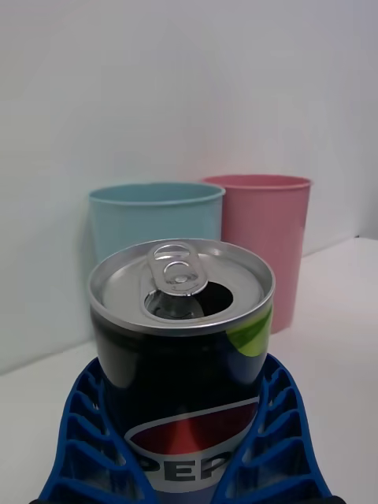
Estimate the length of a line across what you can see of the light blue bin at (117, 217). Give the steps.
Physical size: about 14.3 cm
Edges: (92, 226), (221, 205)
Size in pixels = sqrt((221 - 92)^2 + (226 - 205)^2) = 131 px
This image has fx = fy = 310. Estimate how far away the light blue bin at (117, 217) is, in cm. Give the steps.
Depth = focal length * physical size / size in pixels = 310 * 14.3 / 131 = 33.8 cm
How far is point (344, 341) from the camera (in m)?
0.444
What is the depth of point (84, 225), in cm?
41.4
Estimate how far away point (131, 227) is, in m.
0.306
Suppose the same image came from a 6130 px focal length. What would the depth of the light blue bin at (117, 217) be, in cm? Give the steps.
Depth = focal length * physical size / size in pixels = 6130 * 14.3 / 131 = 669.2 cm
